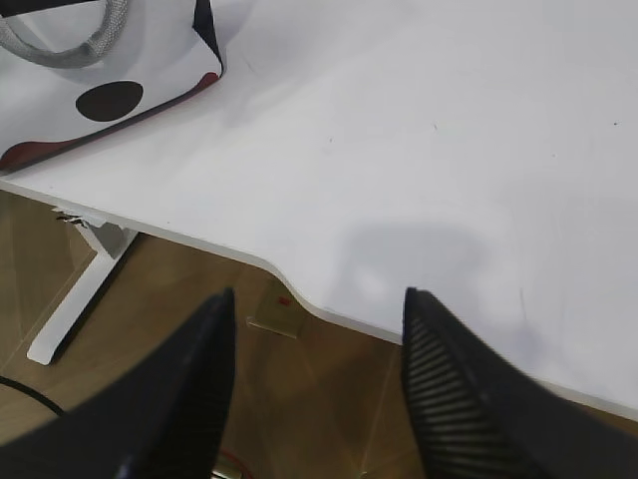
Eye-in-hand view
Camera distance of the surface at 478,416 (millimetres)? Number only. 72
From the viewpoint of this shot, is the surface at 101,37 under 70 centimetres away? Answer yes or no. yes
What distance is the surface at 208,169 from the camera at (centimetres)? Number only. 42
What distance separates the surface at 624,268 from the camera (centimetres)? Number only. 35
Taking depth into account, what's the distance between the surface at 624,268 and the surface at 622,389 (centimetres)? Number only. 9
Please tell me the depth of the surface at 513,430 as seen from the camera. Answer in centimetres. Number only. 7
